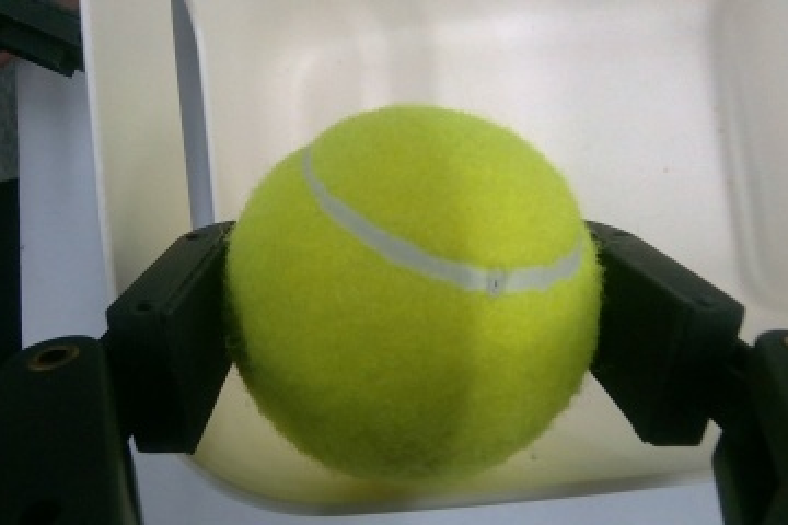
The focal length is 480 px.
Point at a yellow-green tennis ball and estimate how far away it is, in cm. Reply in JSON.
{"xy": [414, 270], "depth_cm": 6.7}
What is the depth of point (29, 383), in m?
0.063
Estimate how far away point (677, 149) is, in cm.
23.6
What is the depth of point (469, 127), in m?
0.081
